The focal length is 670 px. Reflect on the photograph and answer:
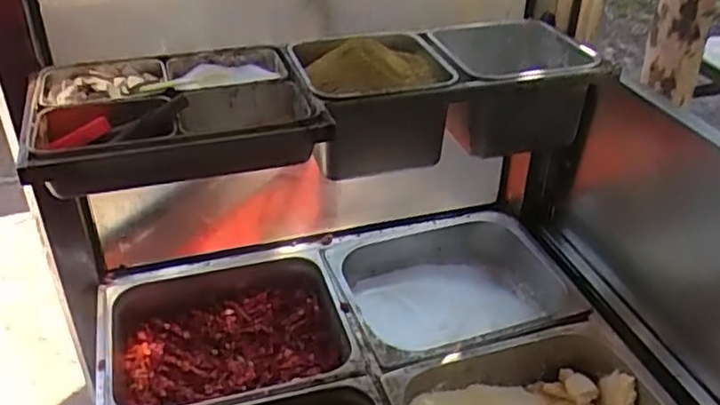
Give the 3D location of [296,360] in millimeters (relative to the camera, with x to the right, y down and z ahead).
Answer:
(-89, 220, 932)

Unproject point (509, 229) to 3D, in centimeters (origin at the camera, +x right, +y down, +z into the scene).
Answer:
(24.2, 4.4, 107.7)

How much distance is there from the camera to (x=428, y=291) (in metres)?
1.022

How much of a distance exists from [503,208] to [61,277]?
0.699 meters

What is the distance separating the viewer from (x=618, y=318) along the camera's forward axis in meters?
1.013

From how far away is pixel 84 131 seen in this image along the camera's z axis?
64.6 centimetres

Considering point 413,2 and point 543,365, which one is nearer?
point 543,365

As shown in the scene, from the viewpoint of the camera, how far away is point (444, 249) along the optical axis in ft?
3.487

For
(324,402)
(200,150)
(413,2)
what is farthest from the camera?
(413,2)

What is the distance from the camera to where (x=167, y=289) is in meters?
0.923

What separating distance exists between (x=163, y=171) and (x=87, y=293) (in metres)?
0.400

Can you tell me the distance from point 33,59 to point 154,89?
0.143m

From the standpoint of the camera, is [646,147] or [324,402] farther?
[646,147]

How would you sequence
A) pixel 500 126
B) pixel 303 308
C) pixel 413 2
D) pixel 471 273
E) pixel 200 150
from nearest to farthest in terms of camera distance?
1. pixel 200 150
2. pixel 500 126
3. pixel 303 308
4. pixel 471 273
5. pixel 413 2

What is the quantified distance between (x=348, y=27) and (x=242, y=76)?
1.258 feet

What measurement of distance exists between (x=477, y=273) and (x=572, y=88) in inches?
13.68

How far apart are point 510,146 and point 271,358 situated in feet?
1.441

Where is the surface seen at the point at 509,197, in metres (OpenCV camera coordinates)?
(0.251, -0.008, 1.120)

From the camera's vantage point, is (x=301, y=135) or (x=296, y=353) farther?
(x=296, y=353)

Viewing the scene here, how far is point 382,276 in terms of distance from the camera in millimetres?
1017

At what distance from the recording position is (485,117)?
82.8 cm

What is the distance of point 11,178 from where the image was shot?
7.507ft

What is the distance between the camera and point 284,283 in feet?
3.181
